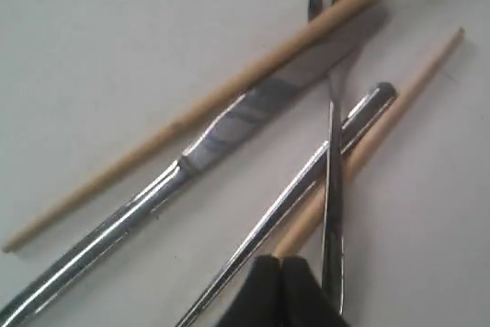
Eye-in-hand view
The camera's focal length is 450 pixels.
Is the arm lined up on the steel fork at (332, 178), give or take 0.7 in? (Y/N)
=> N
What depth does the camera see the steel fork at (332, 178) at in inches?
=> 7.8 in
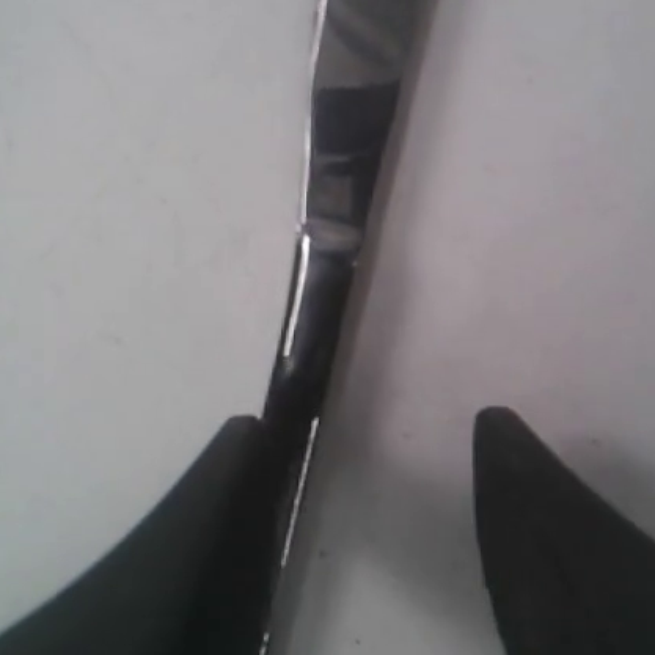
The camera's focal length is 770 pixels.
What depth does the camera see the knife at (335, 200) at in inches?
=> 4.9 in
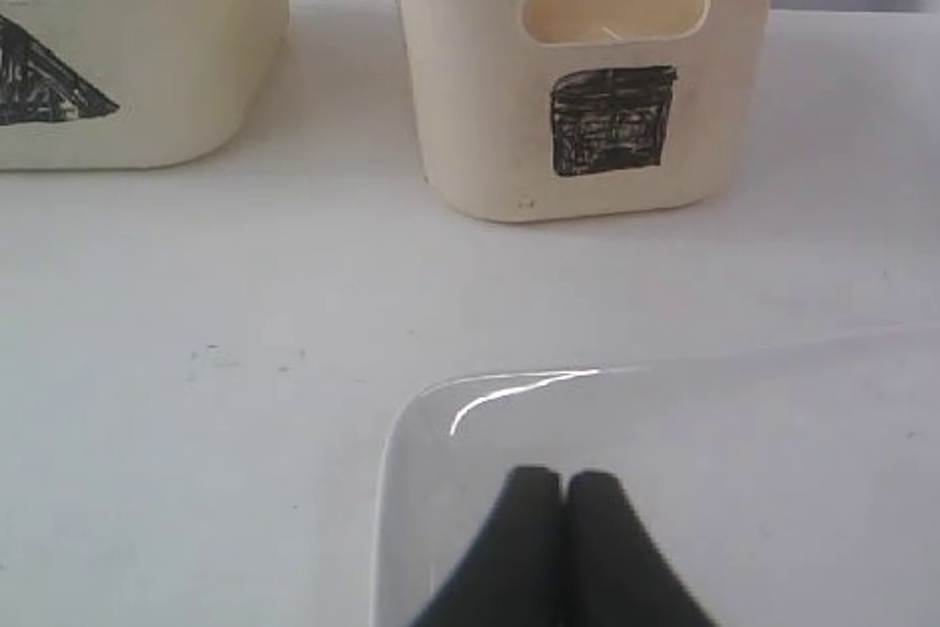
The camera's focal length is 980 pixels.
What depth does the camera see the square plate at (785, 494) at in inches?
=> 13.4 in
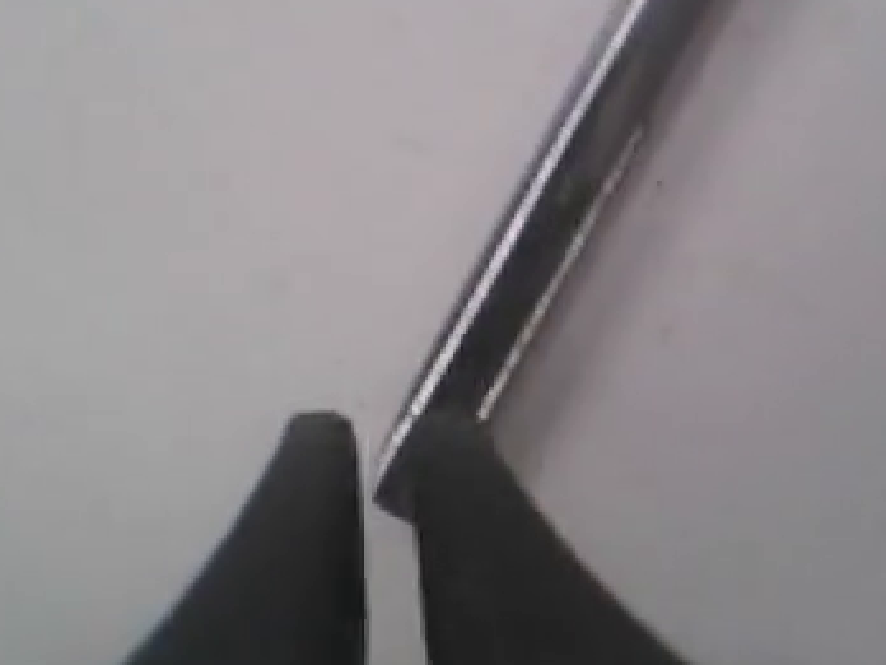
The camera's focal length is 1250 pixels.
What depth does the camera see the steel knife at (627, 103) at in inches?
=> 6.3 in
